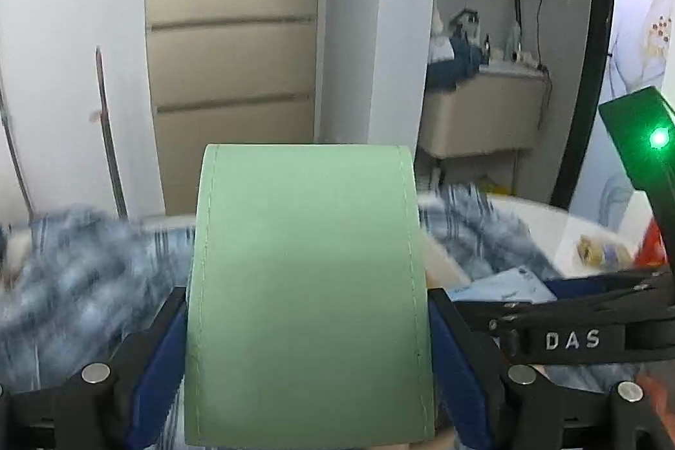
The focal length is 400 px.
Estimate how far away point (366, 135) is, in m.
1.531
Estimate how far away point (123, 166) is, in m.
1.634
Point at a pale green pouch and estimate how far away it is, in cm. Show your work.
Pixel: (307, 295)
Edge pixels: (187, 297), (426, 297)
Size in the image = 426 - 187 = 239 px
Real size ≈ 6.9 cm
Depth = focal length * real size / size in the image = 400 * 6.9 / 239 = 11.5 cm
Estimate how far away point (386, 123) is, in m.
1.522
